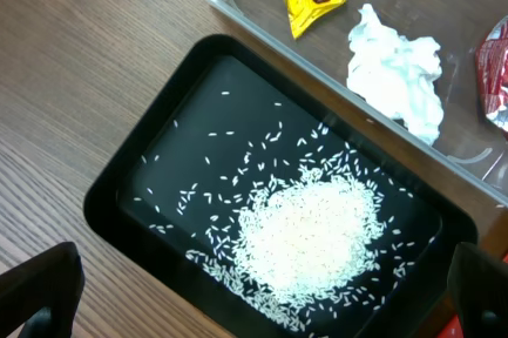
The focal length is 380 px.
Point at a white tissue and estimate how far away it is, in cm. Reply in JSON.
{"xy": [394, 63], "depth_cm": 29.6}
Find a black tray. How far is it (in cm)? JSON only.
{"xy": [157, 166], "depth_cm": 33.4}
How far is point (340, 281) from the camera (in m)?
0.335
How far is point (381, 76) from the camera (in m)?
0.295
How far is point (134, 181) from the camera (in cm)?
33.5
